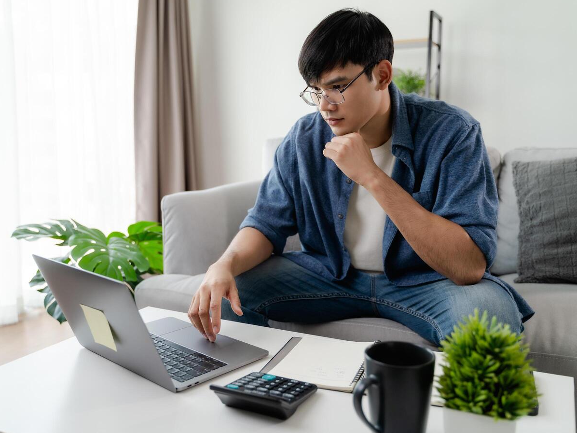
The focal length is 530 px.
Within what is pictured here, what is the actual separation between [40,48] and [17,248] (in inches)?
36.9

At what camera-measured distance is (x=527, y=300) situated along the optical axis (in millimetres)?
1399

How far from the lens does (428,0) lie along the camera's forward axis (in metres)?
2.68

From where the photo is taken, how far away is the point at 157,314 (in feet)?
3.77

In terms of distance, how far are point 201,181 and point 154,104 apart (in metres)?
0.66

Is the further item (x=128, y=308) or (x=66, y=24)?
(x=66, y=24)

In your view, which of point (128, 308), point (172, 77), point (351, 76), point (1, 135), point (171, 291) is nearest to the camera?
point (128, 308)

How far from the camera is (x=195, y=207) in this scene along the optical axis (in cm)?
170

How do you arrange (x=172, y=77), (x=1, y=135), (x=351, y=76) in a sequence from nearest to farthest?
1. (x=351, y=76)
2. (x=1, y=135)
3. (x=172, y=77)

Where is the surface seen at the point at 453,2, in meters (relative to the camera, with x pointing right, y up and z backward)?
(0.82, 1.06, -2.62)

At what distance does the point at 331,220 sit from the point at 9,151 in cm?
163

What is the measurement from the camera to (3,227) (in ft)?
7.48

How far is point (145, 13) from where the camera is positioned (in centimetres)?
291

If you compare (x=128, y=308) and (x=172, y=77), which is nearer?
(x=128, y=308)

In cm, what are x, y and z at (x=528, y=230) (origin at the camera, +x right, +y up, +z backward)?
(73, -4, -162)

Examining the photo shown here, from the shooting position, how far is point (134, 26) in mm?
2961

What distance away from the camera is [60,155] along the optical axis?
2586mm

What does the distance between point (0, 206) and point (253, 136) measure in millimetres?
1482

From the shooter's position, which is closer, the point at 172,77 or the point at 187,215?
the point at 187,215

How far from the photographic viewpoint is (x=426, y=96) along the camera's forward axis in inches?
102

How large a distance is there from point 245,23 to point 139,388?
108 inches

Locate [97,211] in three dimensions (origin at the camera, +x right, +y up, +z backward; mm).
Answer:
(-1019, 26, -2788)

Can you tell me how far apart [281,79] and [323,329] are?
2060mm
